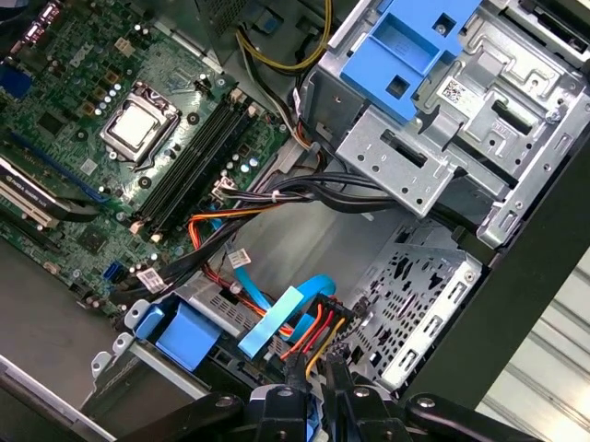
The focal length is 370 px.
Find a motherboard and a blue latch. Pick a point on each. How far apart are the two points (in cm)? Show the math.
Motherboard: at (125, 129), depth ≈ 33.5 cm
Blue latch: at (415, 34), depth ≈ 19.4 cm
Difference in the image plane ≈ 22.2 cm
Depth difference = 33.5 - 19.4 = 14.1 cm
Distance = √(difference in the image plane² + depth difference²) = √(22.2² + 14.1²) = 26.3 cm
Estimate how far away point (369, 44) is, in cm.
19.1
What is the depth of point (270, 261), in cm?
35.8
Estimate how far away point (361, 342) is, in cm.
27.8
